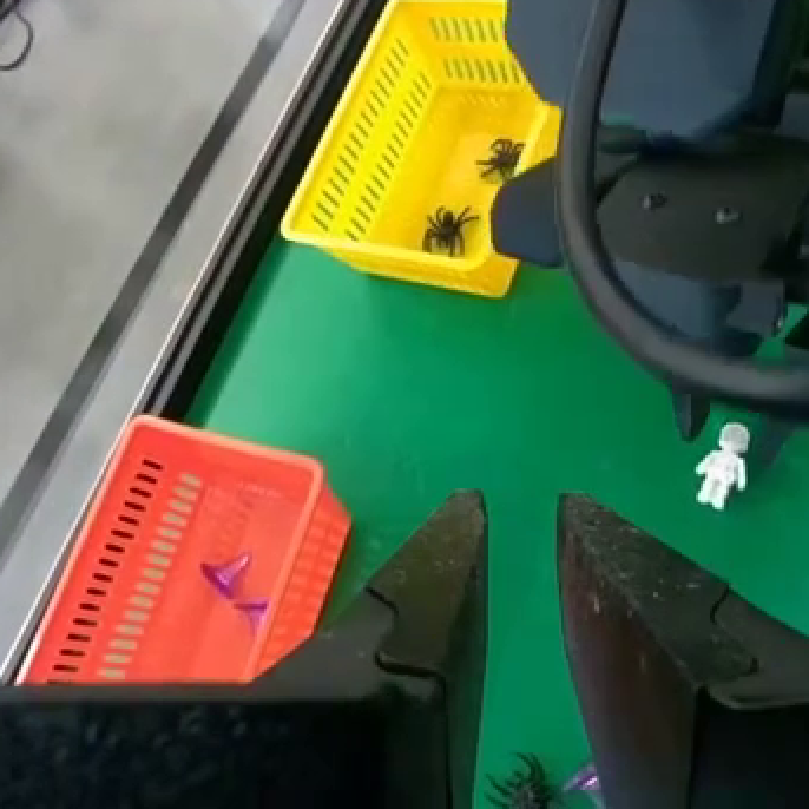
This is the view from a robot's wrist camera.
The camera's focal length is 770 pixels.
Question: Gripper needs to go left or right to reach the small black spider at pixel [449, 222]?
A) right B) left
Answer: B)

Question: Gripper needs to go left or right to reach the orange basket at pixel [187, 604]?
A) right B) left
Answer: B)

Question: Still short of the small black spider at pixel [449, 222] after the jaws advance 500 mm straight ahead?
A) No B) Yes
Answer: A)

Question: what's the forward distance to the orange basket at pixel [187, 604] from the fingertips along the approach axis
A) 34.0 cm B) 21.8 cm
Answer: B)

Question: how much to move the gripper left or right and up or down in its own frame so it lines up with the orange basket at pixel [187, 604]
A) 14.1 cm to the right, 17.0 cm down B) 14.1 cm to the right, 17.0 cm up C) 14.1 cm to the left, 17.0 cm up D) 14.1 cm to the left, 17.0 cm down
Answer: D)

